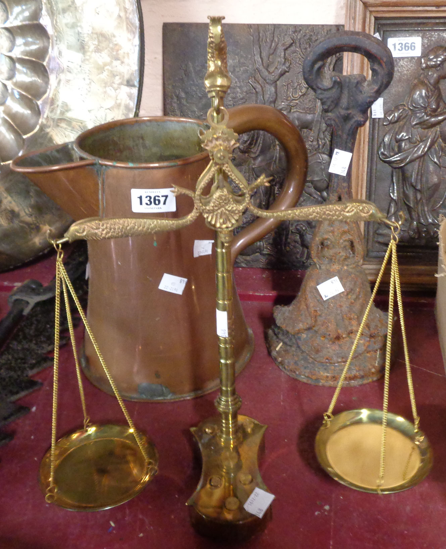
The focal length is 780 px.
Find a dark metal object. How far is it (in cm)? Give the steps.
Pixel: (335, 245)
Endpoints: (324, 382), (352, 31)
Apparent size = sqrt((352 - 324)**2 + (382 - 31)**2) = 352 px
Physical size ~ 42.0 cm
Distance from the camera = focal length * physical size / apparent size = 780 * 42.0 / 352 = 93.1 cm
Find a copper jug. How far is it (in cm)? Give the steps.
Pixel: (137, 265)
Endpoints: (152, 118), (159, 399)
Apparent size = sqrt((159 - 152)**2 + (399 - 118)**2) = 281 px
Physical size ~ 31.6 cm
Distance from the camera = focal length * physical size / apparent size = 780 * 31.6 / 281 = 87.7 cm
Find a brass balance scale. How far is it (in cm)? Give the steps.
Pixel: (229, 428)
Endpoints: (202, 532), (217, 17)
Apparent size = sqrt((217 - 202)**2 + (532 - 17)**2) = 515 px
Physical size ~ 50.1 cm
Distance from the camera = focal length * physical size / apparent size = 780 * 50.1 / 515 = 75.9 cm
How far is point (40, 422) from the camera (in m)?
0.904
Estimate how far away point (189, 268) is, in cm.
85.8
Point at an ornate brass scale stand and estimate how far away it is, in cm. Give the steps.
Pixel: (223, 217)
Endpoints: (219, 17), (226, 536)
Apparent size = sqrt((226 - 219)**2 + (536 - 17)**2) = 519 px
Physical size ~ 47.2 cm
Distance from the camera = focal length * physical size / apparent size = 780 * 47.2 / 519 = 70.9 cm
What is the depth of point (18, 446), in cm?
86.8
